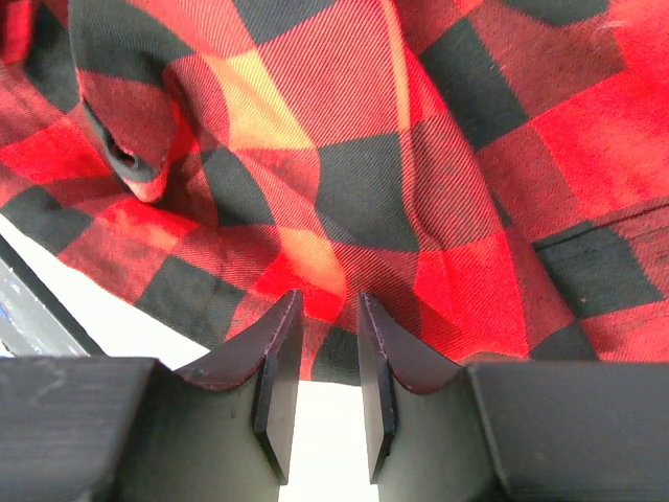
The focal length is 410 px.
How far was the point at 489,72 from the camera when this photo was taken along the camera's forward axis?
0.131 meters

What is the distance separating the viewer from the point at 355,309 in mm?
163

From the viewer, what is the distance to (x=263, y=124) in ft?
0.488

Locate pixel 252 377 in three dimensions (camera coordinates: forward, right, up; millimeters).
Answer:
(72, -15, -22)

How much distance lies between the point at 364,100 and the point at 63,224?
0.487 ft

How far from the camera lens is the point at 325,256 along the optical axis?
0.164 metres

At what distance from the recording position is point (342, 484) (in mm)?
286

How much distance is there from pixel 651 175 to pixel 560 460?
128 millimetres

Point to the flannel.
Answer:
(345,136)

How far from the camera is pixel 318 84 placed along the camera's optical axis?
0.123 meters

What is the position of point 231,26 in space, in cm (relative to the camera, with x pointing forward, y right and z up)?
(12.2, -3.1, 6.7)

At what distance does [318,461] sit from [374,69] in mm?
262

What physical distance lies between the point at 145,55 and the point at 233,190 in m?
0.061

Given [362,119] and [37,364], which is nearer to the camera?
[37,364]

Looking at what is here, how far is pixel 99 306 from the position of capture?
0.298 meters

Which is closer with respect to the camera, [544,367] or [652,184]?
[544,367]

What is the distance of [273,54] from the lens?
0.122 metres

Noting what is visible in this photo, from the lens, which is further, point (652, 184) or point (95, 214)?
point (95, 214)
